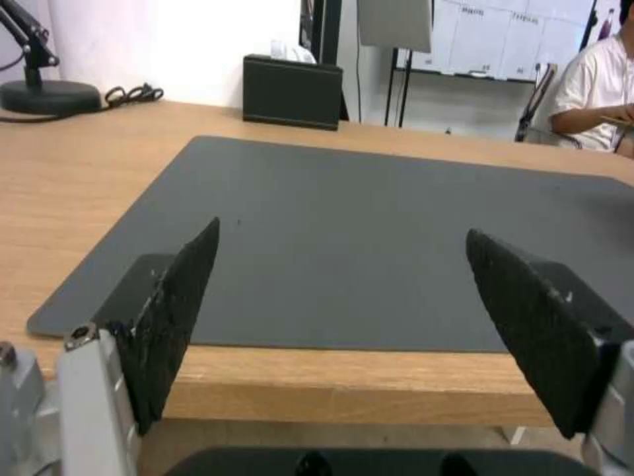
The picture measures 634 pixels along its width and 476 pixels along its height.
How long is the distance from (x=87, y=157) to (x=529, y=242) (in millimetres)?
555

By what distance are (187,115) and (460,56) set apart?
273.3 cm

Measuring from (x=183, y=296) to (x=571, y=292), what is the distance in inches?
4.41

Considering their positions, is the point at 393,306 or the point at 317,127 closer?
the point at 393,306

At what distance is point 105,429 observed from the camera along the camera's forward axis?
2.38 inches

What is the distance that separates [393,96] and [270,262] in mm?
2974

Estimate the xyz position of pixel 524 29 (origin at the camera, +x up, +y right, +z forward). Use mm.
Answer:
(1345, 1785, 2730)

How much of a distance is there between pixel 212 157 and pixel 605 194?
0.655m

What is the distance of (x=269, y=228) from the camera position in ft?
1.065

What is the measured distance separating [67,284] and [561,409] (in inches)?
10.98

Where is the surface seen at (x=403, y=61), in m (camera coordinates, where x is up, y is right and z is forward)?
(1.102, 0.721, 2.663)

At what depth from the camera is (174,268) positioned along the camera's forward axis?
96mm

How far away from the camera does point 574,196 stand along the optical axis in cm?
52.3

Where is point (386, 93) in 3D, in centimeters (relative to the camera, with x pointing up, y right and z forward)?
(102.1, 65.9, 301.0)

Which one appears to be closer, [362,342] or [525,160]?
[362,342]

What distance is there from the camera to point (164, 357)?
0.296 feet

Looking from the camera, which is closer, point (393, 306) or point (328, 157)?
point (393, 306)

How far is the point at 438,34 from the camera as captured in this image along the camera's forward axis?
2675 millimetres

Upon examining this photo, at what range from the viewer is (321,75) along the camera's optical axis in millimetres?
655

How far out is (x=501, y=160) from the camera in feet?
2.151

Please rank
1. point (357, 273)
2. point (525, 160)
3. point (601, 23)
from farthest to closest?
1. point (601, 23)
2. point (525, 160)
3. point (357, 273)

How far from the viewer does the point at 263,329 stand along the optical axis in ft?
0.720

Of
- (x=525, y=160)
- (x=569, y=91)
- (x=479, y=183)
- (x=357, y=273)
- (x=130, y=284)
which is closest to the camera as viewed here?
(x=130, y=284)
